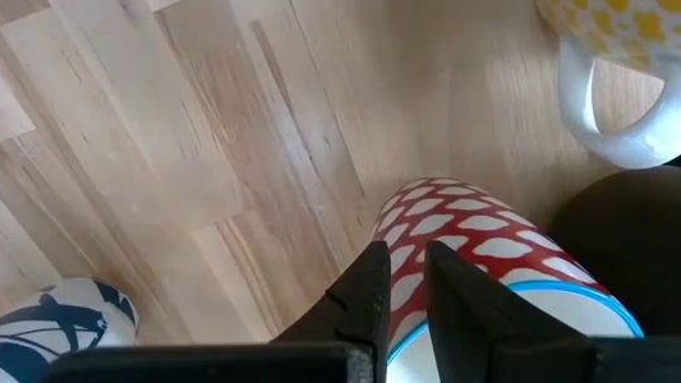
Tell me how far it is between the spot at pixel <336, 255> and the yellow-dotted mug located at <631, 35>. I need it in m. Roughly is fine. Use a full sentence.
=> The straight-line distance between the spot at pixel <336, 255> and the yellow-dotted mug located at <631, 35> is 0.20 meters.
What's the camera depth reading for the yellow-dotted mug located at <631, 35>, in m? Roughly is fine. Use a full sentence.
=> The camera is separated from the yellow-dotted mug located at <631, 35> by 0.11 meters.
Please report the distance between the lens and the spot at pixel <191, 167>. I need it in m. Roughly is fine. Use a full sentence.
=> In camera coordinates, the spot at pixel <191, 167> has a depth of 0.25 meters.
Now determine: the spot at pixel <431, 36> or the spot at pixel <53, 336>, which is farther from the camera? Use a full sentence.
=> Between the spot at pixel <431, 36> and the spot at pixel <53, 336>, the greater distance from the camera belongs to the spot at pixel <53, 336>.
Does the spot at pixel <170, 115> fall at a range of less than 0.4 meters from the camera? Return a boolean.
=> True
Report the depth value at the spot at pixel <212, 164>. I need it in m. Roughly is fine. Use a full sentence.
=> The depth at the spot at pixel <212, 164> is 0.25 meters.
